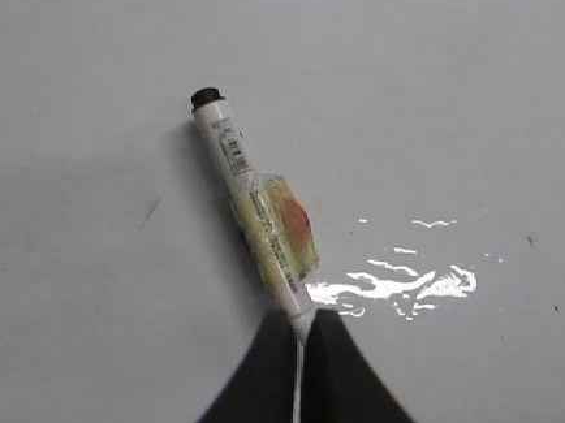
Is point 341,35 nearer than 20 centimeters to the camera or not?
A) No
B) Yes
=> A
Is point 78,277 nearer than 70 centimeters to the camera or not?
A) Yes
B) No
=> A
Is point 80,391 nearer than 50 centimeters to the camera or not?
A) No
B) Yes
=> B
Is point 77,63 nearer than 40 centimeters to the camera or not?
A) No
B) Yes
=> B
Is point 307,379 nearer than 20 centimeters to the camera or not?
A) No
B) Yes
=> B
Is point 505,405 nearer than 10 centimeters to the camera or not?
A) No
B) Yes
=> A
